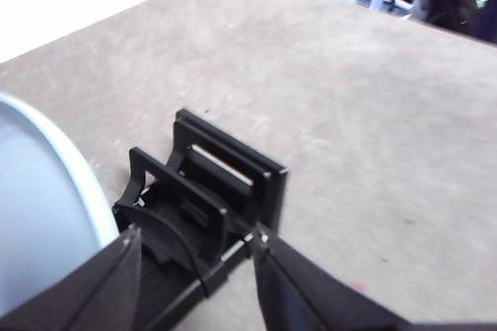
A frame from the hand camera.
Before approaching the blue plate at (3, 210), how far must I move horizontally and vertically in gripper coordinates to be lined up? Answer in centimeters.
To line the gripper up with the blue plate at (3, 210) in its own frame, it should move 11.9 centimeters to the left and 6.0 centimeters down.
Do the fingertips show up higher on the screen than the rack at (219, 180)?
No.
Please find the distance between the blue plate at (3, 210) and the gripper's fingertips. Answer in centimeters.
Measured from the fingertips, the blue plate at (3, 210) is 18.7 centimeters away.
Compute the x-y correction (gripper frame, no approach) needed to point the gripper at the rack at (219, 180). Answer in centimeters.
To center the rack at (219, 180) on the tool axis, the gripper moves 1.9 centimeters to the right and 8.7 centimeters down.
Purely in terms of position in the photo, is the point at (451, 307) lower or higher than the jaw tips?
In the photo, the point at (451, 307) appears lower than the jaw tips.
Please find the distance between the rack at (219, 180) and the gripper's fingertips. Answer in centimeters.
Measured from the fingertips, the rack at (219, 180) is 25.1 centimeters away.
